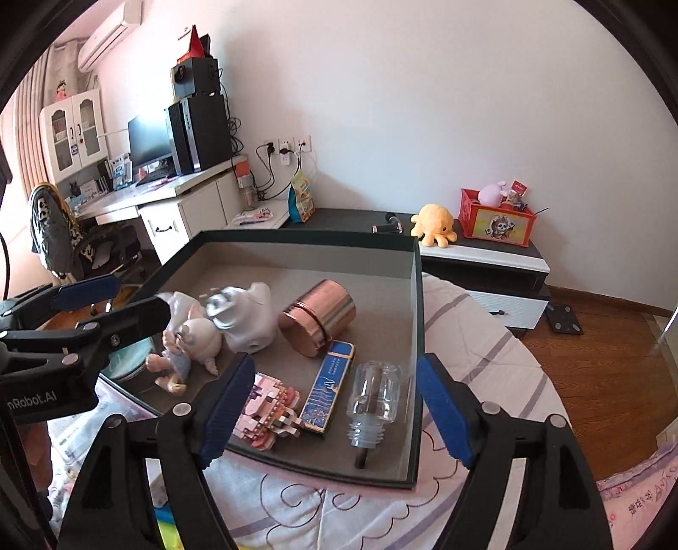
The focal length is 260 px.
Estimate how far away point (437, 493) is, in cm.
12.0
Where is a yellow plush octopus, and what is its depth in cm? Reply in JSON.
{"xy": [434, 220], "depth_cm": 92.4}
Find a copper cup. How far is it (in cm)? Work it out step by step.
Position in the image: (326, 310)
Opposite edges: (290, 341), (346, 290)
Size in the image = √((346 - 290)² + (341 - 290)²) = 76 px
Actual size ≈ 6.2 cm
Distance from the camera = focal length · actual size / size in the image = 260 · 6.2 / 76 = 21.2 cm
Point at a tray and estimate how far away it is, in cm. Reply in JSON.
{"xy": [377, 268], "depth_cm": 29.4}
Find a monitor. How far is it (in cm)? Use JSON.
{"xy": [149, 140], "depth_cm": 107.2}
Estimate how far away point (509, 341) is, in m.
0.208
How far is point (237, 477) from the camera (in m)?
0.138
